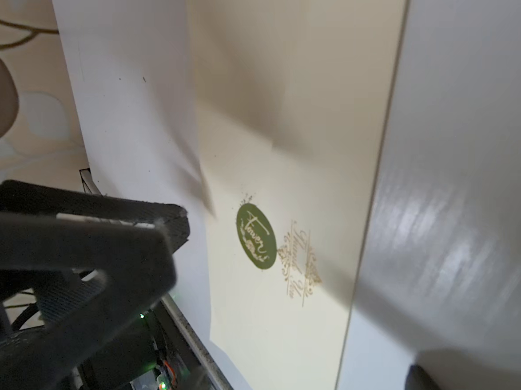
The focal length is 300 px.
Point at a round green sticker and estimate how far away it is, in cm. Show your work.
Position in the image: (257, 237)
Edges: (245, 203), (267, 268)
Size in pixels = √((267 - 245)² + (268 - 203)²) = 69 px
Physical size ≈ 3.1 cm
Depth = focal length · physical size / size in pixels = 300 · 3.1 / 69 = 13.5 cm
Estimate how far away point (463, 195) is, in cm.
7.2
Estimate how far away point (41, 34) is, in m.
0.39
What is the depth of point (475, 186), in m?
0.07
